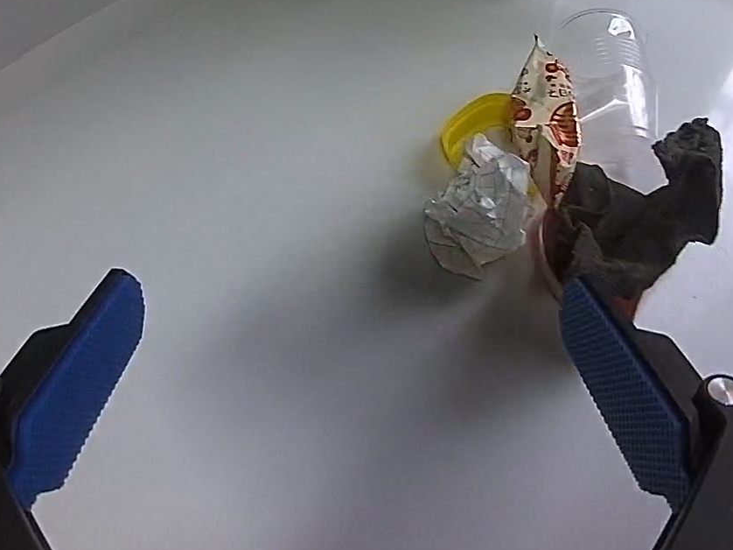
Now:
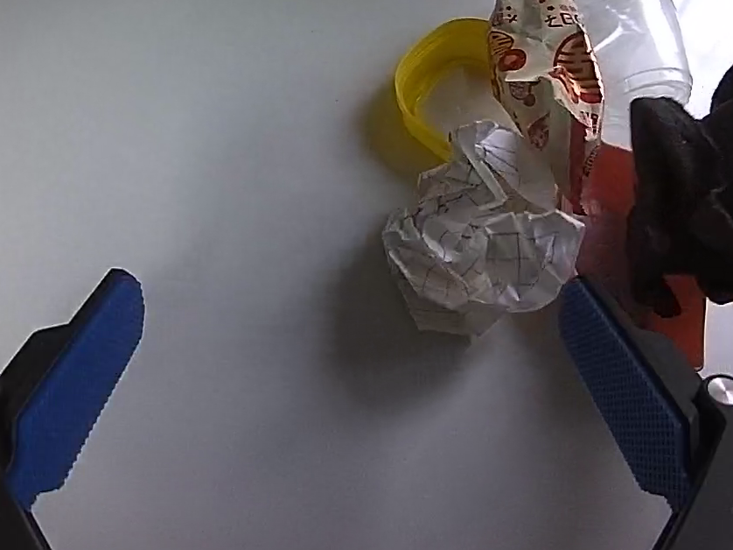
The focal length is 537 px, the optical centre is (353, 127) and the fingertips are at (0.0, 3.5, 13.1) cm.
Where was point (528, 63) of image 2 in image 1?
[532, 117]
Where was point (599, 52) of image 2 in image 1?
[589, 118]
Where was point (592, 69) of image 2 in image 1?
[574, 126]
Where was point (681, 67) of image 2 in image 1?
[654, 128]
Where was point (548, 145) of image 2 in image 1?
[536, 168]
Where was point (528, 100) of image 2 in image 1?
[528, 139]
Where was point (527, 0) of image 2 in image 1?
[538, 79]
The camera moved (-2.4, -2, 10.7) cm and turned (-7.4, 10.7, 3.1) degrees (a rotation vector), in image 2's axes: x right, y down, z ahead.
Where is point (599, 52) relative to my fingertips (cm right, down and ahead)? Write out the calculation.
Same point in image 1: (589, 118)
Lens distortion: large, but it has little effect on this depth
With the camera's turn undone = (589, 118) rotated by (7.4, -10.7, -3.1) degrees = (477, 41)
Shift in x = 477 - 599 = -122 px
Pixels from centre = 477 - 353 = 124 px
Depth = (focal length * move right - pixels from centre * move ahead) / shift = (537 * (-2.4) - 124 * 10.7) / (-122) = (-1288.8 - 1326.8) / (-122) = -2615.6 / (-122) = 21.4 cm
Right of the camera ≈ 10.7 cm
Down from the camera ≈ -3.2 cm
Offset = (right, down, depth) - fingertips = (10.7, -3.2, 21.4) - (0.0, 3.5, 13.1) = (10.7, -6.7, 8.3) cm
Is that point where the fingertips would close? no
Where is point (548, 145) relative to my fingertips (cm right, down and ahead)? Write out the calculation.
Same point in image 1: (536, 168)
Lens distortion: small
With the camera's turn undone = (536, 168) rotated by (7.4, -10.7, -3.1) degrees = (429, 91)
Shift in x = 429 - 548 = -119 px
Pixels from centre = 429 - 353 = 76 px
Depth = (focal length * move right - pixels from centre * move ahead) / shift = (537 * (-2.4) - 76 * 10.7) / (-119) = (-1288.8 - 813.2) / (-119) = -2102 / (-119) = 17.7 cm
Right of the camera ≈ 6.7 cm
Down from the camera ≈ 0.6 cm
Offset = (right, down, depth) - fingertips = (6.7, 0.6, 17.7) - (0.0, 3.5, 13.1) = (6.7, -2.9, 4.6) cm
Is that point where the fingertips would close? no
